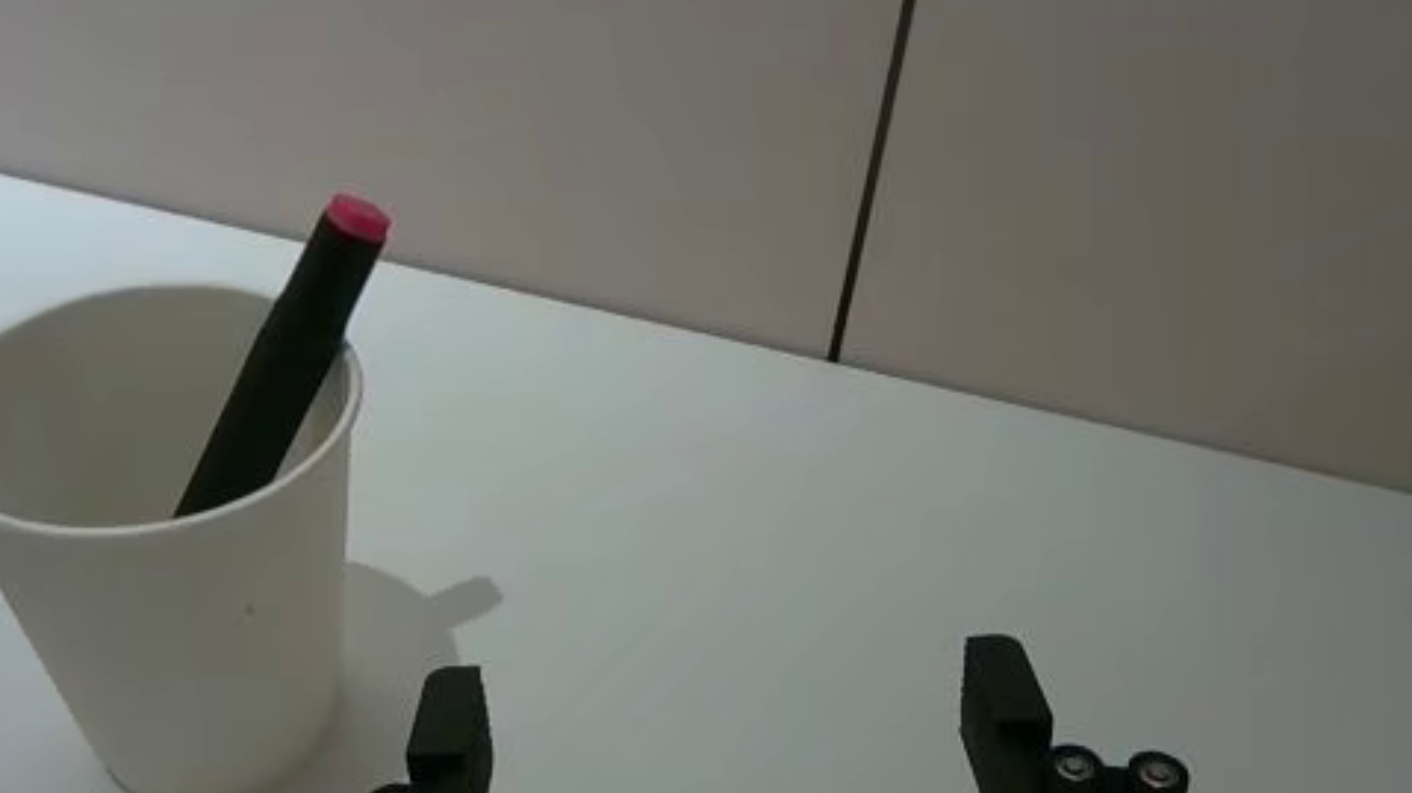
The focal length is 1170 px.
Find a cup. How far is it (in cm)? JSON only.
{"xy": [178, 555], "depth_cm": 24.9}
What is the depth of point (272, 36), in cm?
46.7
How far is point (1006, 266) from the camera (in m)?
0.450
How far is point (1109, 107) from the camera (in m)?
0.401
